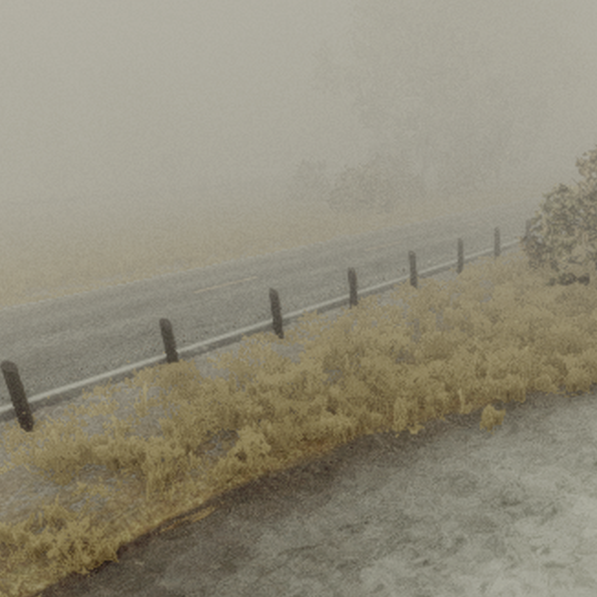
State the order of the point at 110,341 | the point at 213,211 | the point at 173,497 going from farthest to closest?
the point at 213,211 > the point at 110,341 > the point at 173,497

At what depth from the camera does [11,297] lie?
18450 mm

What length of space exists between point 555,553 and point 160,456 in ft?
15.9

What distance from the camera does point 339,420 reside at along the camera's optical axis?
8.25 m

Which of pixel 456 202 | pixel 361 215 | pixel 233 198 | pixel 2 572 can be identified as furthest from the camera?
pixel 233 198

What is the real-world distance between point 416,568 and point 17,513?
15.1ft

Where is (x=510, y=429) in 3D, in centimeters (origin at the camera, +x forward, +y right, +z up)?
(811, 313, -193)

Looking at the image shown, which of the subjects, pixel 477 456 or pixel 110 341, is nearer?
pixel 477 456

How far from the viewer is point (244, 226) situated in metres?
31.5

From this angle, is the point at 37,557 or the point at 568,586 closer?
the point at 568,586

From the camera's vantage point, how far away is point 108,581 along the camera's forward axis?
19.3 feet

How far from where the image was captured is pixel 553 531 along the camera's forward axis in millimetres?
5773

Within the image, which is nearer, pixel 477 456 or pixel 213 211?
pixel 477 456

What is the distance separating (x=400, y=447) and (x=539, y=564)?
285 cm

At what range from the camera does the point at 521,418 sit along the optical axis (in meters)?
8.40

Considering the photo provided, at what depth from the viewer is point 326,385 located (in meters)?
9.23

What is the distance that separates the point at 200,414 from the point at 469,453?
12.2ft

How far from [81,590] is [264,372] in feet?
14.3

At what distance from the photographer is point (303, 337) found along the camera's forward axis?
12.5 metres

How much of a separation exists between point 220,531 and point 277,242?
21.3 m

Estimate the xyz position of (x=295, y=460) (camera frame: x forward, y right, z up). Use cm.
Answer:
(785, -2, -223)
